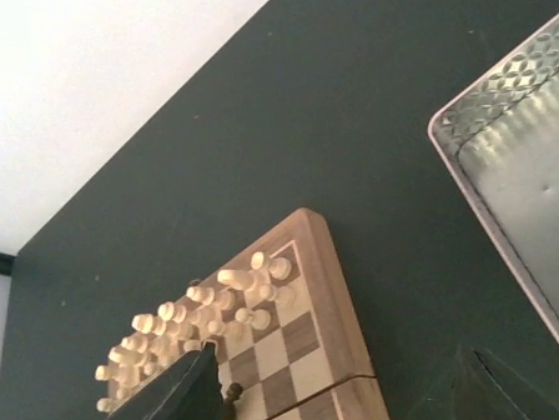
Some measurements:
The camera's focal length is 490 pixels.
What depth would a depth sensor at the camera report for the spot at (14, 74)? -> about 66.1 cm
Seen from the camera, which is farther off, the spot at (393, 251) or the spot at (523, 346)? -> the spot at (393, 251)
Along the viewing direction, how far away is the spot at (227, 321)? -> about 42.0 cm
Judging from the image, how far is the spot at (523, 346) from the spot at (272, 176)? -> about 28.0 cm
